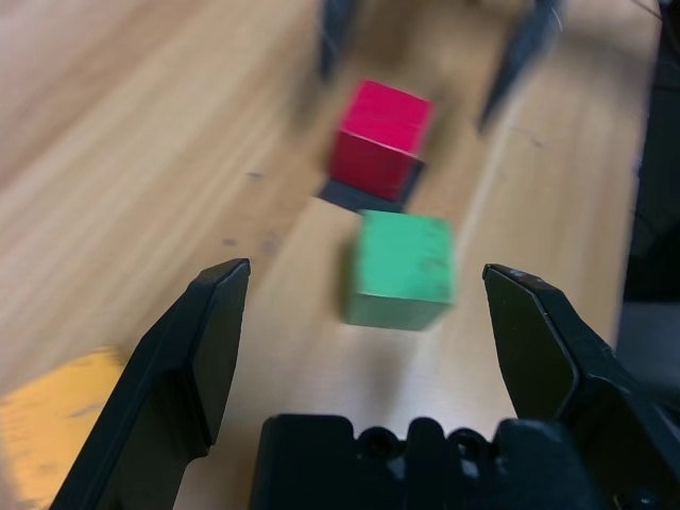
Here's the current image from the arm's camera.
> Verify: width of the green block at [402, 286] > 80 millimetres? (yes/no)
No
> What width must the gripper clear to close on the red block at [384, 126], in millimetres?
38
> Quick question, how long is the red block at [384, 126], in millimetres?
53
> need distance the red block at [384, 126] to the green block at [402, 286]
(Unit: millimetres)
82
